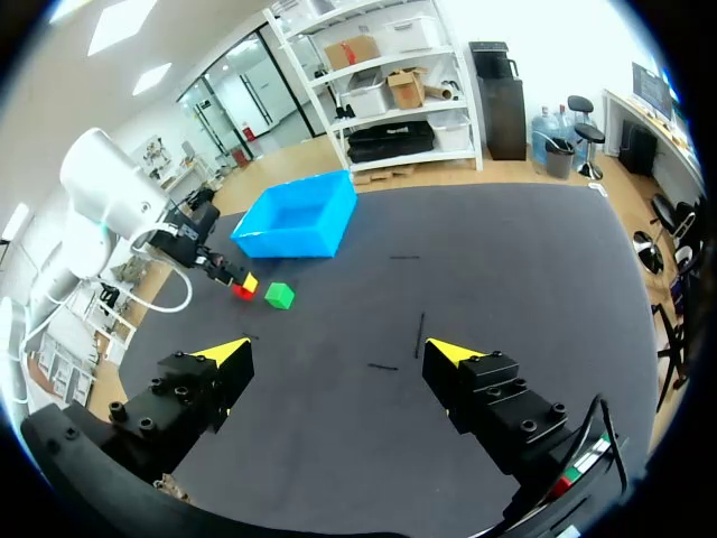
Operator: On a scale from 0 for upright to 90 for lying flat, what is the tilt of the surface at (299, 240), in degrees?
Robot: 2°
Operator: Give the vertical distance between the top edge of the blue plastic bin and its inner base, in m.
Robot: 0.072 m
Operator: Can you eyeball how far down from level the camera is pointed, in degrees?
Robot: 46°
